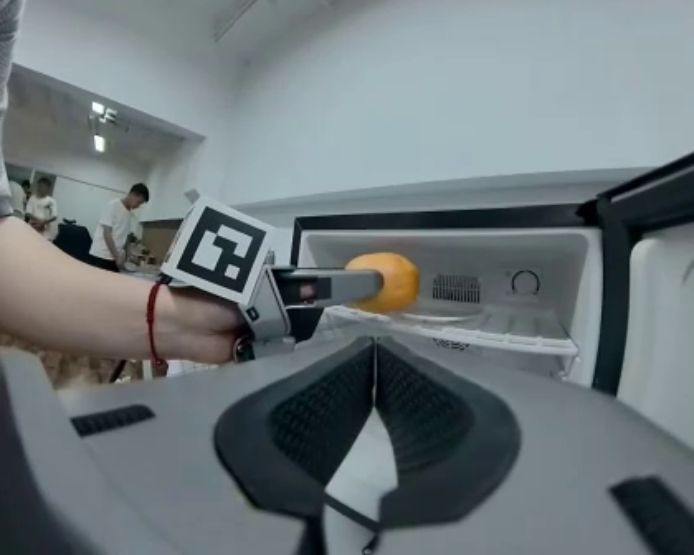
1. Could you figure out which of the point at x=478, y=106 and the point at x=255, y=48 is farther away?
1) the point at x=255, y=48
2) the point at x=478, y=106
1
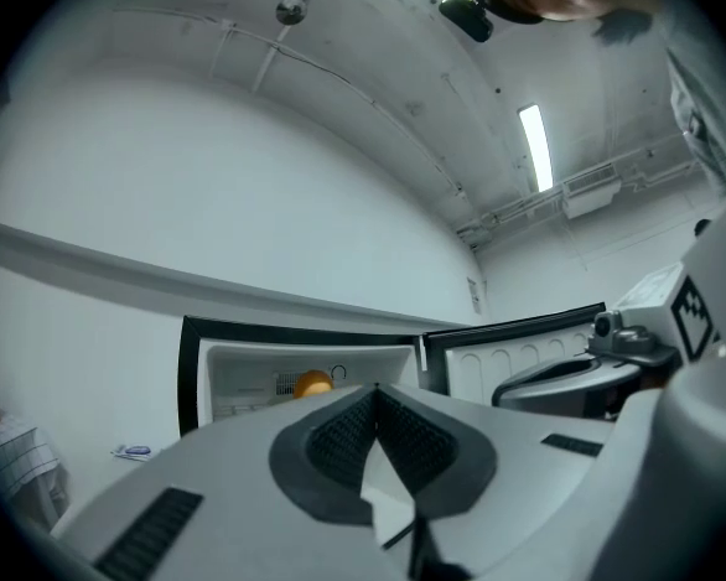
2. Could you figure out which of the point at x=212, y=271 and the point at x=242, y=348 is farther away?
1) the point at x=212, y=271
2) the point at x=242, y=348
1
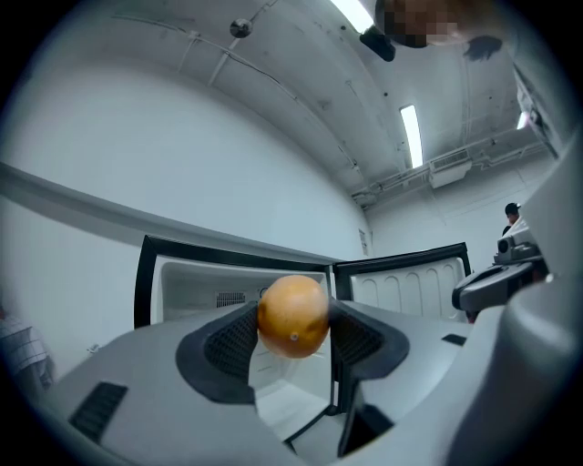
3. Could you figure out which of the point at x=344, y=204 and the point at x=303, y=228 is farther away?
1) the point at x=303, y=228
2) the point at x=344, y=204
2
